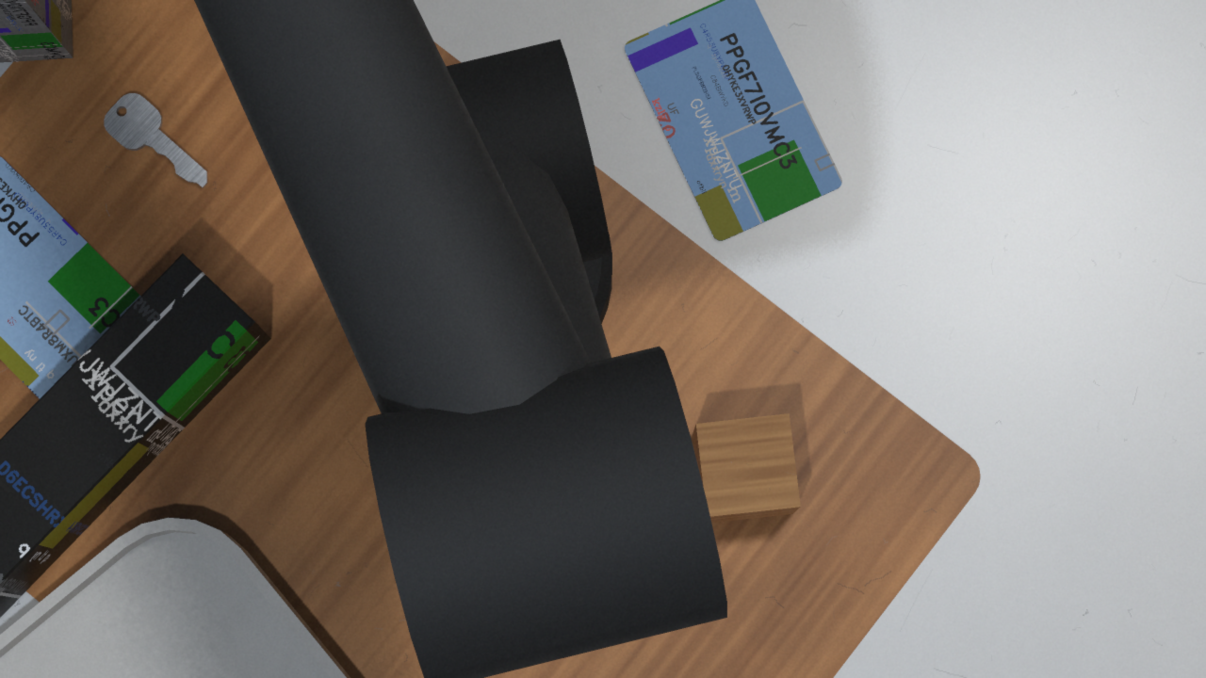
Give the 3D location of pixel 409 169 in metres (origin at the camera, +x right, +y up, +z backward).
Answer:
(-0.048, 0.042, -0.583)

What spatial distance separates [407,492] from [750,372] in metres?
0.357

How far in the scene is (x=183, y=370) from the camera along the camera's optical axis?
84.6 cm

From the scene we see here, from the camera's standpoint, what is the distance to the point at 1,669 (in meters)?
0.869

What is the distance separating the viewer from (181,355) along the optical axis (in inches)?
33.35

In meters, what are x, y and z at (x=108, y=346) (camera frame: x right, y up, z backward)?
(-0.178, -0.003, -0.848)

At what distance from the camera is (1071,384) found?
2.914 ft

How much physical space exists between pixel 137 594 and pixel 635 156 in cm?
24.9

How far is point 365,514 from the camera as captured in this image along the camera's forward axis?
881 millimetres

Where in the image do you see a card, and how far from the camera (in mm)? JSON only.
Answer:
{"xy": [733, 116], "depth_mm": 903}

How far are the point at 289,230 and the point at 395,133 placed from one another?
318mm

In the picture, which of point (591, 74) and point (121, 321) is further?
point (591, 74)

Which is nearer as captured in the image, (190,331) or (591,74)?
(190,331)

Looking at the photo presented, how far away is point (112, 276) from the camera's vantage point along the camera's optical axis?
89.3 centimetres

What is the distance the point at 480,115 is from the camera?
68.8 centimetres

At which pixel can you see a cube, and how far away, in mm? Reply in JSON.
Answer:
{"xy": [747, 467], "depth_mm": 849}

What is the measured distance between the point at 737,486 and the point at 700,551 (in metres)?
0.301

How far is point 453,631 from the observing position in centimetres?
54.9
